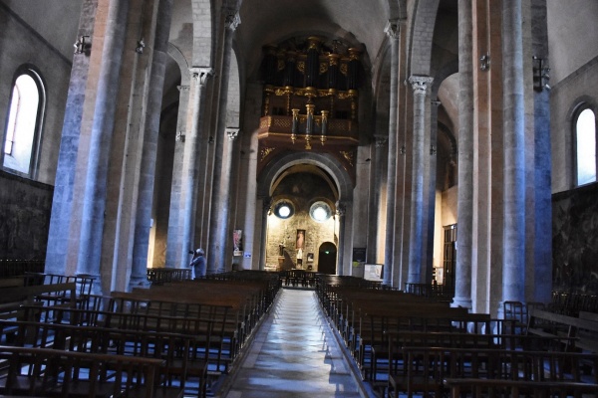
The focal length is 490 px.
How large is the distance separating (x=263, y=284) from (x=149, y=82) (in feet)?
19.5

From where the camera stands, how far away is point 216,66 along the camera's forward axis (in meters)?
18.4

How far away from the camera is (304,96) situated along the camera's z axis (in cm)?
2906

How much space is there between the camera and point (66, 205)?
9.23m

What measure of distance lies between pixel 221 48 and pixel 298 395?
15830 mm

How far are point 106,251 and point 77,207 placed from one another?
1.05 m

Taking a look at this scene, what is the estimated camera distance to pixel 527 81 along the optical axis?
9.25m

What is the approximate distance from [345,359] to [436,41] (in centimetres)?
1709

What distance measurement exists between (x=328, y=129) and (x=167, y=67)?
9.47m

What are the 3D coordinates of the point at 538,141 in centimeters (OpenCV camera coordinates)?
(446, -107, 916)

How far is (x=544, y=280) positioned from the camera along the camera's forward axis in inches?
344

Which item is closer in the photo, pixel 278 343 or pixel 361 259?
pixel 278 343

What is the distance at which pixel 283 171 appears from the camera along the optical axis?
118 feet

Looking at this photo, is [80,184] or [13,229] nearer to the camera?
[80,184]

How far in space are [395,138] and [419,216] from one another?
139 inches

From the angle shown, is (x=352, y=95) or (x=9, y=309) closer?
(x=9, y=309)

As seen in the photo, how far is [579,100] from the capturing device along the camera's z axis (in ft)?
55.6

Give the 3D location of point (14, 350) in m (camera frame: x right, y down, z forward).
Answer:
(-1.62, 0.87, 2.80)

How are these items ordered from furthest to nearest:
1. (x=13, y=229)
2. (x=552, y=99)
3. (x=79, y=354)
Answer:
(x=552, y=99)
(x=13, y=229)
(x=79, y=354)

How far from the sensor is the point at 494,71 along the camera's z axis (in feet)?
31.1

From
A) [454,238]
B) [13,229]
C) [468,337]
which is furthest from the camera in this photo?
[454,238]

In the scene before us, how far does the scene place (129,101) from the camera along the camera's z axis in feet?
33.0

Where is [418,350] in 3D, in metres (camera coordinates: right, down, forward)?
(0.96, 1.23, 3.97)
